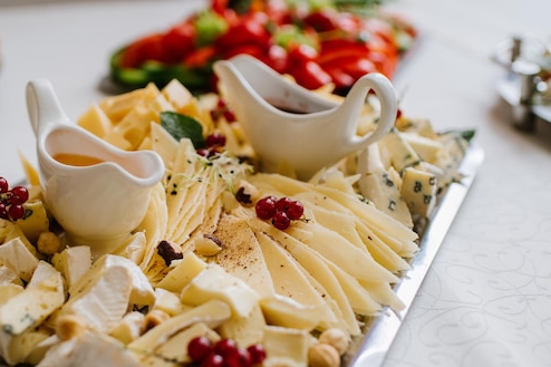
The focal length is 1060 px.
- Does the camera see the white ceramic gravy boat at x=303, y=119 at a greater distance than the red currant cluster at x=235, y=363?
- yes
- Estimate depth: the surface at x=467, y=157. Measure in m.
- 0.75 meters
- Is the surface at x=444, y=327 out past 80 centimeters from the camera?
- no
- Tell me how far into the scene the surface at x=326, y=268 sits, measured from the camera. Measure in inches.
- 23 inches
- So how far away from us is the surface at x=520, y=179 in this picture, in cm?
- 75 centimeters
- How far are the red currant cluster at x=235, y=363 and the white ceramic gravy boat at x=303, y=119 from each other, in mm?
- 205 millimeters
